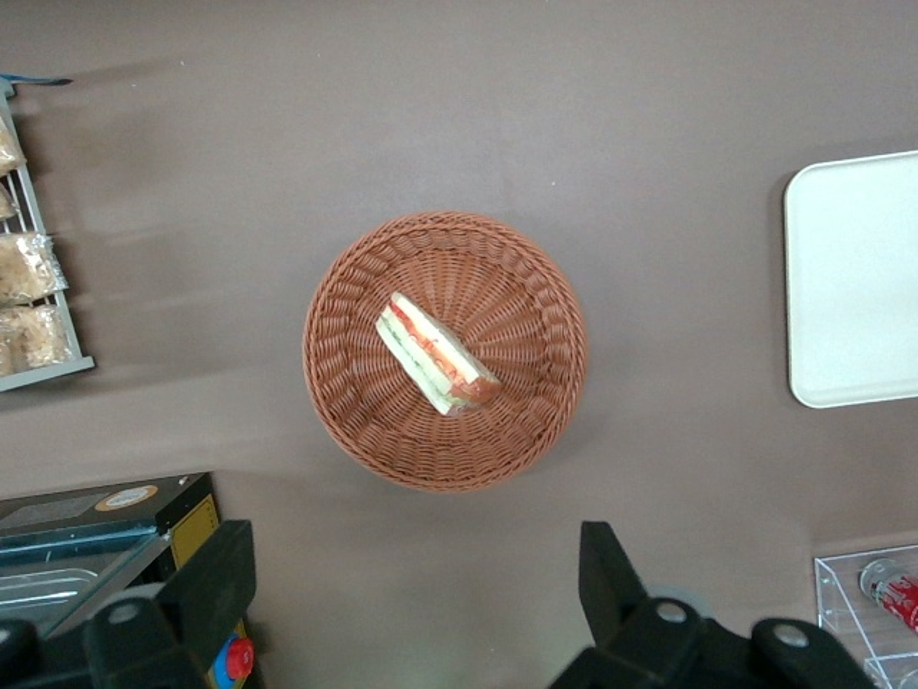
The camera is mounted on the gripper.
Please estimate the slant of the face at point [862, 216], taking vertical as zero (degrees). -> 89
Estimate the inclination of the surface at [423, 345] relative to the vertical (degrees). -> 47
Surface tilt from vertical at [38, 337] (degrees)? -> 80
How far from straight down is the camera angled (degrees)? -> 9
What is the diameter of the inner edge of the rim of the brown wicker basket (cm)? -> 27
